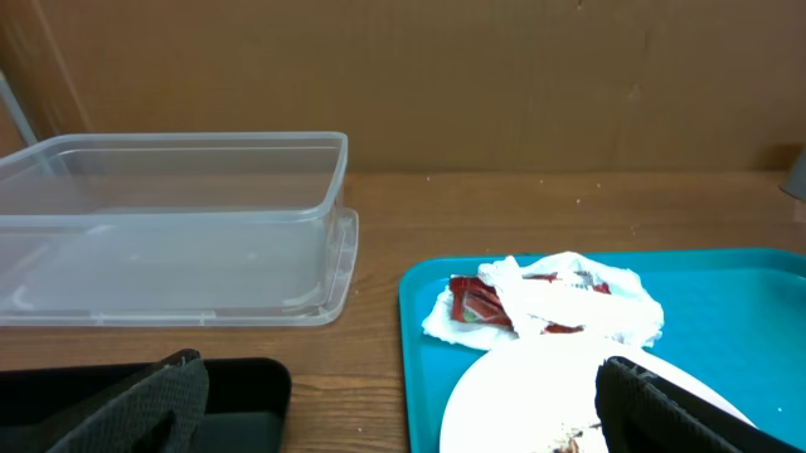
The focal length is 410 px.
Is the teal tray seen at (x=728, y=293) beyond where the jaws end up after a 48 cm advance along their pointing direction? No.
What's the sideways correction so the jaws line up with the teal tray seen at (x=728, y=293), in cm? right 29.7
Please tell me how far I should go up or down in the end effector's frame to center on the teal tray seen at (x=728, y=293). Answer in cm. down 14.5
